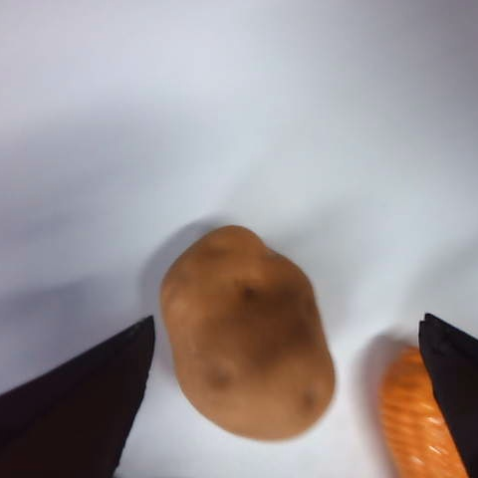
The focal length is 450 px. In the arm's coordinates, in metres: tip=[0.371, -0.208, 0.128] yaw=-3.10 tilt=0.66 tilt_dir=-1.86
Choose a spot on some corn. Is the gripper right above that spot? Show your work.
Corn: pixel (416, 424)
Spot straight below the gripper: (264, 337)
Gap right in the picture: about 0.071 m
Gap up in the picture: about -0.035 m
Picture right, in the arm's axes = (cos(yaw), sin(yaw)) = (cos(-3.10), sin(-3.10)) = (-0.999, -0.042)
Picture up, in the arm's axes = (-sin(yaw), cos(yaw)) = (0.042, -0.999)
Move = gap right * picture right + gap up * picture up = 0.071 * (-0.999, -0.042) + (-0.035) * (0.042, -0.999) = (-0.072, 0.032) m
Target = tip + move = (0.371, -0.208) + (-0.072, 0.032) = (0.299, -0.176) m
Distance to move = sqrt((-0.072)^2 + 0.032^2) = 0.079 m
Lined up (within 0.02 m)? 0.079 >= 0.02, so no
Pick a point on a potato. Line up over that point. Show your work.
Potato: pixel (248, 334)
Spot straight below the gripper: (264, 337)
Gap right in the picture: about -0.006 m
Gap up in the picture: about 0.001 m
Picture right, in the arm's axes = (cos(yaw), sin(yaw)) = (cos(-3.10), sin(-3.10)) = (-0.999, -0.042)
Picture up, in the arm's axes = (-sin(yaw), cos(yaw)) = (0.042, -0.999)
Move = gap right * picture right + gap up * picture up = -0.006 * (-0.999, -0.042) + 0.001 * (0.042, -0.999) = (0.006, -0.001) m
Target = tip + move = (0.371, -0.208) + (0.006, -0.001) = (0.377, -0.209) m
Distance to move = sqrt(0.006^2 + (-0.001)^2) = 0.006 m
Lined up before moving (within 0.02 m)? 0.006 < 0.02, so yes
